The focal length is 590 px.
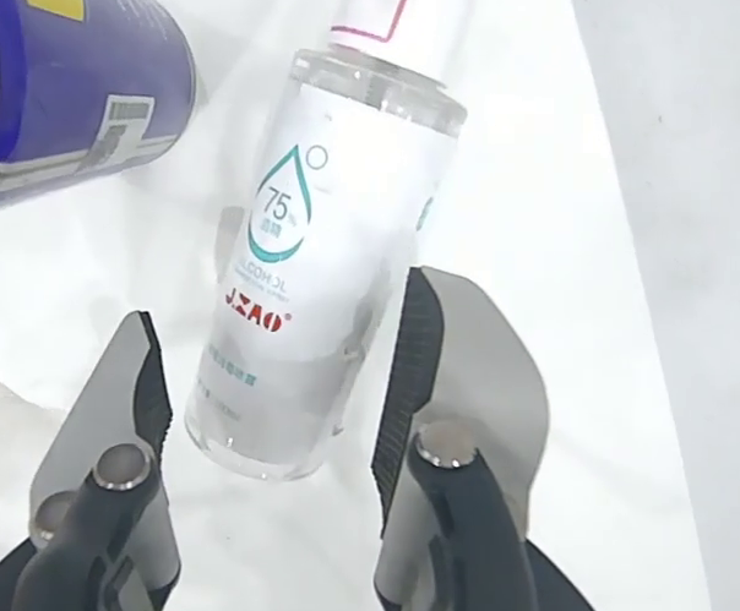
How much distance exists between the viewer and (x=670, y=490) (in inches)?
7.41

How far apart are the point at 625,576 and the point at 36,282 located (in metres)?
0.20

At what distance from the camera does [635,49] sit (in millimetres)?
665

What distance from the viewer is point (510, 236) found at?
15.9 cm

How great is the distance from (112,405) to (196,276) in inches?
3.05

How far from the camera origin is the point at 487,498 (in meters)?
0.08

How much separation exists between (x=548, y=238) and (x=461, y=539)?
0.338 ft

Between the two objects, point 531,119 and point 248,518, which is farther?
point 248,518

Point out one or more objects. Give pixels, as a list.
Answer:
- clear spray bottle (319,219)

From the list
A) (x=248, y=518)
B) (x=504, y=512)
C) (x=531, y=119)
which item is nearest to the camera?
(x=504, y=512)

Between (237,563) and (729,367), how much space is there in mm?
779

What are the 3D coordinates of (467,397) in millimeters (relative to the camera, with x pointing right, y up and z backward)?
(14, -13, -90)

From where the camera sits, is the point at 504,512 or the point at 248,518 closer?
the point at 504,512

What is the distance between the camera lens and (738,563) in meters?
0.89

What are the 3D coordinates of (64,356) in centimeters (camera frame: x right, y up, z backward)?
(-9.4, -1.6, -17.4)

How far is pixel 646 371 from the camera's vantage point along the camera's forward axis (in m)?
0.17

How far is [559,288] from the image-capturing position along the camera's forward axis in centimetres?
16.4

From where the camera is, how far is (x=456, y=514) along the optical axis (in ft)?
0.25
